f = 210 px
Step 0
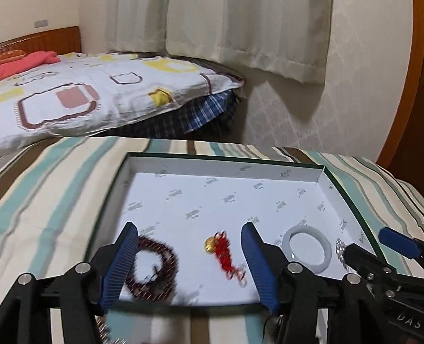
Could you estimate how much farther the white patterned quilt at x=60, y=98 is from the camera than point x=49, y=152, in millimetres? 155 mm
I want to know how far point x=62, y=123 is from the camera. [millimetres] 426 mm
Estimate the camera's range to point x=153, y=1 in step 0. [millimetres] 885 mm
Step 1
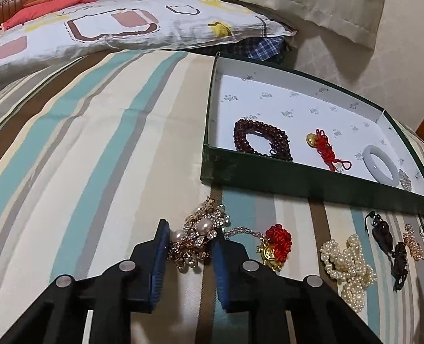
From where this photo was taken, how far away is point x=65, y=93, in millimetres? 215 mm
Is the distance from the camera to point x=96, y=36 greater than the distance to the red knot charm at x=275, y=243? Yep
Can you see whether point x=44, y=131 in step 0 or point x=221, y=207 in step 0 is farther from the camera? Point x=44, y=131 in step 0
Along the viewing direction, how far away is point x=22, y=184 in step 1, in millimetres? 123 mm
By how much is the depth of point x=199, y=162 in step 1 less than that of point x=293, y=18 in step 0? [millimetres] 420 mm
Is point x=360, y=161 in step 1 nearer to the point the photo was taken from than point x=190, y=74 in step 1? Yep
